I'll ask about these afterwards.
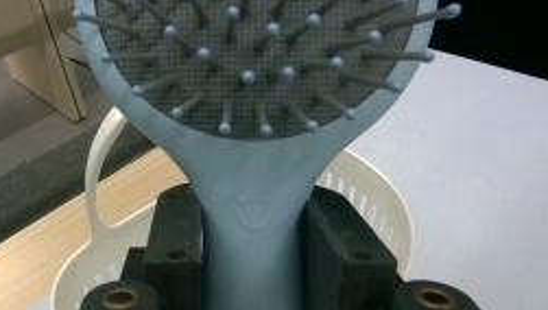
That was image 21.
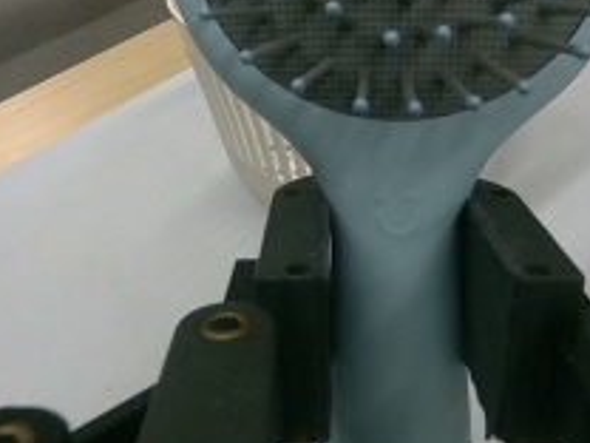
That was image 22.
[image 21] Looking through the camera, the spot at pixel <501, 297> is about 304 millimetres away.
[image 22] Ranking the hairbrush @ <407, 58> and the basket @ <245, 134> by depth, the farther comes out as the basket.
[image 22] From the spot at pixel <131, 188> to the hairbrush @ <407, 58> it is 265 millimetres.
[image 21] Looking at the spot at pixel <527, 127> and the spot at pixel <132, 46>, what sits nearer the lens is the spot at pixel <132, 46>.
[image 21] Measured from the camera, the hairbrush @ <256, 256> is 92 millimetres away.
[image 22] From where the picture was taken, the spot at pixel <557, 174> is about 290 millimetres away.
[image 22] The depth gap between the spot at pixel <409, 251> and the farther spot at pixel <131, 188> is 238 millimetres.
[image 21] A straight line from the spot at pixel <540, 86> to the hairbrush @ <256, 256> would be 482 millimetres long.
